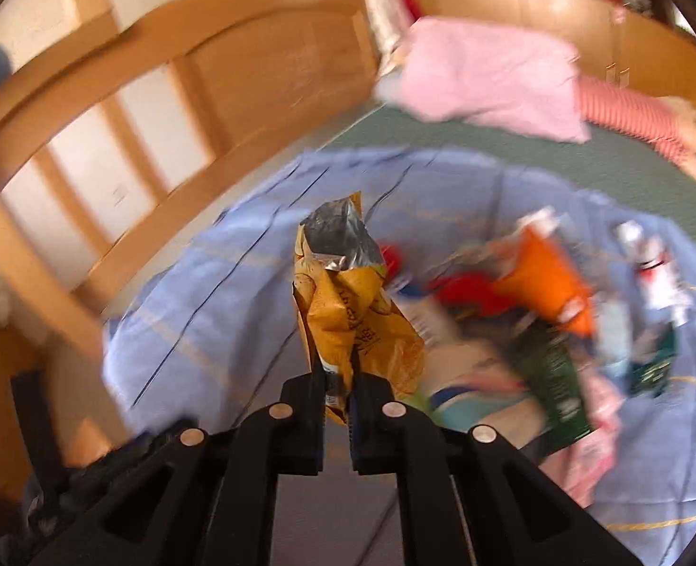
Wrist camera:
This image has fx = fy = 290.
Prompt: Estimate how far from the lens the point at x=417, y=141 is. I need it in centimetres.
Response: 53.2

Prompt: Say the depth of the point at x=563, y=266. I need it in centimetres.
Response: 20.2

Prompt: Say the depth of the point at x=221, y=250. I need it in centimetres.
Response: 43.2

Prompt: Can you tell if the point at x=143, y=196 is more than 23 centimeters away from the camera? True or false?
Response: true

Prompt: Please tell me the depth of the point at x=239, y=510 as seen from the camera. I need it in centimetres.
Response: 4.1

